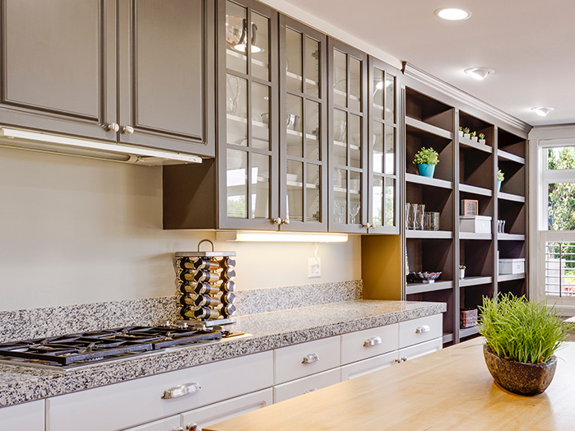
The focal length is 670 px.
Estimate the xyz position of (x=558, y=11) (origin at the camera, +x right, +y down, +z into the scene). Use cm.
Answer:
(136, -102, 334)

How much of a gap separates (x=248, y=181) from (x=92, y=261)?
2.49 feet

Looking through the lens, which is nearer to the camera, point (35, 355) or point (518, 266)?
point (35, 355)

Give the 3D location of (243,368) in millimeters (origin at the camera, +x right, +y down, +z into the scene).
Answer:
(-166, 571, 2509)

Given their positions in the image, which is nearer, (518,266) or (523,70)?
(523,70)

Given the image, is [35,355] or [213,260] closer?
[35,355]

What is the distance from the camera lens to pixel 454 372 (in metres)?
1.77

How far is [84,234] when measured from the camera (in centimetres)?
264

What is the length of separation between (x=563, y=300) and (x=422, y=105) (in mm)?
2735

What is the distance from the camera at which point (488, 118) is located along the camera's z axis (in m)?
5.67

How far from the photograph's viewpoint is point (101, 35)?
231cm

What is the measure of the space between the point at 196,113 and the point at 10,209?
31.8 inches

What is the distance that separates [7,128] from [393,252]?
283 centimetres

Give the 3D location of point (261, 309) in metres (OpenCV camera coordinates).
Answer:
(-0.14, 0.49, 3.52)

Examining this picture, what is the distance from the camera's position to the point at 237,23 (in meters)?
2.98

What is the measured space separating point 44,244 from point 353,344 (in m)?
1.51

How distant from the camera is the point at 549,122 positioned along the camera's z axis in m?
6.41

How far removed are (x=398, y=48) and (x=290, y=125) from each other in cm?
114

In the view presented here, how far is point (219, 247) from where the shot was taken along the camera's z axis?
332 centimetres

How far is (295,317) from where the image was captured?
129 inches

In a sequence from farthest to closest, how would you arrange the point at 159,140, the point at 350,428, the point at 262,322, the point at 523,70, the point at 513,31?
the point at 523,70
the point at 513,31
the point at 262,322
the point at 159,140
the point at 350,428

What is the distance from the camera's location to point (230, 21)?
295cm

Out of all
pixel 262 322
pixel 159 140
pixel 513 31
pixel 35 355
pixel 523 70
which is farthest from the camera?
pixel 523 70
